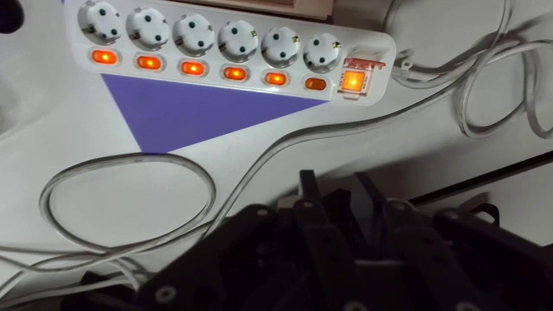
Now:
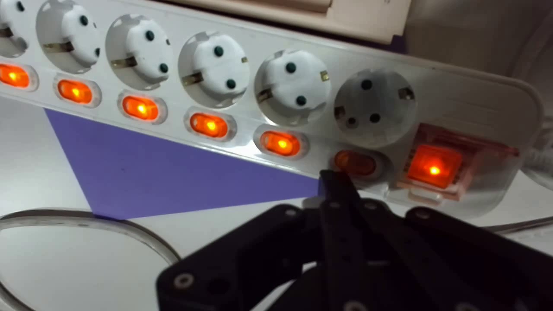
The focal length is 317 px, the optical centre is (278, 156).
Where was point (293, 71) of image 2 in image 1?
[277, 38]
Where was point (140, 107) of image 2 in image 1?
[192, 67]
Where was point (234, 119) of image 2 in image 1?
[249, 68]
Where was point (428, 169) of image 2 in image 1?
[350, 82]
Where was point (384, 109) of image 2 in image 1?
[326, 54]
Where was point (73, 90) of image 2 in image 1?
[148, 61]
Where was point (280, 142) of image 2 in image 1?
[275, 78]
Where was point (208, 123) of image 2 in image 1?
[234, 72]
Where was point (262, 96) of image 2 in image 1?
[263, 54]
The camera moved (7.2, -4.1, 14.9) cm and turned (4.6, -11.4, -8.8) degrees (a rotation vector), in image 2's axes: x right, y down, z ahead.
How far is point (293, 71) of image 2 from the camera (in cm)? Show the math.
Same point in image 1: (277, 38)
Lens distortion: small
Corrected for the turn = (277, 38) rotated by (-4.6, 11.4, 8.8) degrees = (356, 70)
Parallax in x = 356 − 293 = 63 px
Pixels from centre = 356 − 278 = 78 px
Depth = (focal length × move right − pixels from centre × move ahead) ÷ parallax = (317 × 7.2 − 78 × 14.9) ÷ 63 = (2282.4 − 1162.2) ÷ 63 = 1120.2 ÷ 63 = 17.8 cm
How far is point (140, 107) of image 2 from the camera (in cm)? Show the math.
Same point in image 1: (192, 67)
Lens distortion: small
Corrected for the turn = (192, 67) rotated by (-4.6, 11.4, 8.8) degrees = (270, 89)
Parallax in x = 270 − 140 = 130 px
Pixels from centre = 270 − 278 = -8 px
Depth = (focal length × move right − pixels from centre × move ahead) ÷ parallax = (317 × 7.2 − (-8) × 14.9) ÷ 130 = (2282.4 − (-119.2)) ÷ 130 = 2401.6 ÷ 130 = 18.5 cm
